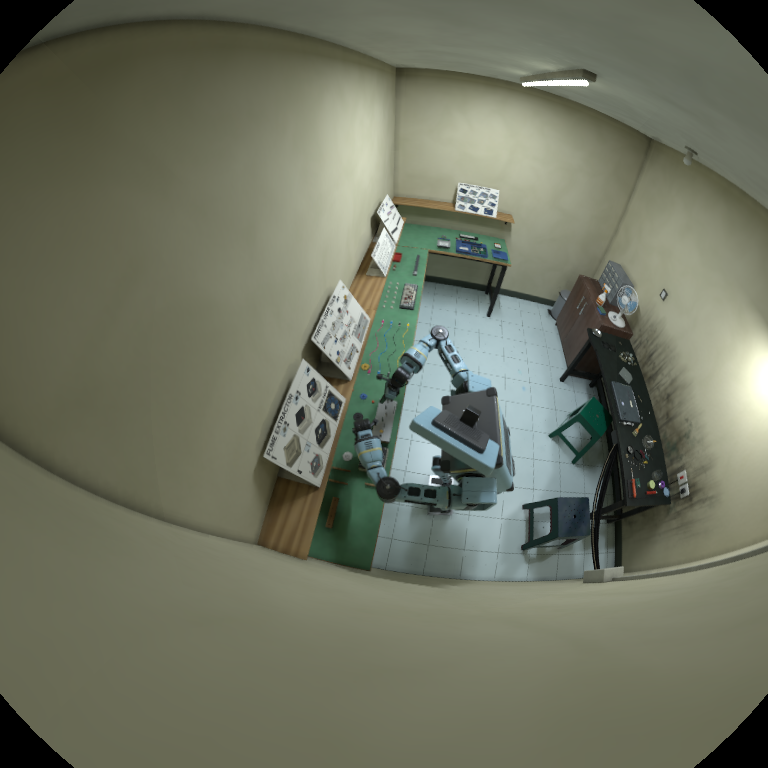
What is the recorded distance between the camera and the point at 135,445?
42.1 centimetres

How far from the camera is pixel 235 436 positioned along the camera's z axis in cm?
80.3

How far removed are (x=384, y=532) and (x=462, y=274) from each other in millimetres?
2977

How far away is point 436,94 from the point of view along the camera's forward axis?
5.662 ft

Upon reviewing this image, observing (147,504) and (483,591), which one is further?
(483,591)

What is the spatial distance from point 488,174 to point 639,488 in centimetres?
299.8

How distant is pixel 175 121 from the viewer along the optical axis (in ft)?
0.979

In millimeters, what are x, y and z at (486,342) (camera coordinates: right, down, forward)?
(1102, -446, 3047)

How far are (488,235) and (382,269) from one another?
1.816 m

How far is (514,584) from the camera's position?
4.260 feet

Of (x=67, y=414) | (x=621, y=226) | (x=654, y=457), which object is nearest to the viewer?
(x=67, y=414)

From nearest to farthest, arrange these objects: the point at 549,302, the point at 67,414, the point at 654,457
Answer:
1. the point at 67,414
2. the point at 654,457
3. the point at 549,302

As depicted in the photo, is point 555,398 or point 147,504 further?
point 555,398

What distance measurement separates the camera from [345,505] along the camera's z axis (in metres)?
1.381

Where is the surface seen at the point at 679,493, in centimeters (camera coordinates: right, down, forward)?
(209.9, 77.8, 125.4)

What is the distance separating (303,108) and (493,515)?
266.5cm

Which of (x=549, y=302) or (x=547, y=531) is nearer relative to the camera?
(x=547, y=531)

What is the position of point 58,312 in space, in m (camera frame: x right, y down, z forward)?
(-0.461, -0.101, 0.228)

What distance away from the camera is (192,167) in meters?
0.400

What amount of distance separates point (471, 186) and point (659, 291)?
6.699 feet

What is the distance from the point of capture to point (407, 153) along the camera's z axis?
229.7cm

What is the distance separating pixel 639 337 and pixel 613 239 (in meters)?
1.279

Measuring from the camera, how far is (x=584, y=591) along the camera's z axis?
2.086 ft
